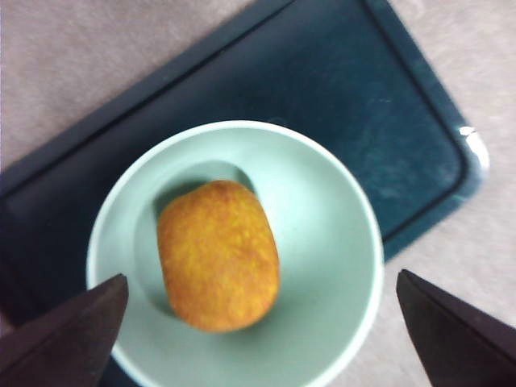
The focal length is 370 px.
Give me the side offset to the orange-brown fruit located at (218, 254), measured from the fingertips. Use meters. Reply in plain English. For the fingers to line up with the orange-brown fruit located at (218, 254), the hand should shift 0.021 meters left.
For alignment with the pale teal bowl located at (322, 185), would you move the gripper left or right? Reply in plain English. The pale teal bowl located at (322, 185) is positioned to the gripper's right.
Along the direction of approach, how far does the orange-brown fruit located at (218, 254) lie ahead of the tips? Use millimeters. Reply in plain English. Depth-wise, along the approach, the orange-brown fruit located at (218, 254) lies in front of the fingers by 36 millimeters.
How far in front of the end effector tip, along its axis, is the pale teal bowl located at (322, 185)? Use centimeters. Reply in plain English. The approach-axis offset between the TCP and the pale teal bowl located at (322, 185) is 6.3 centimeters.
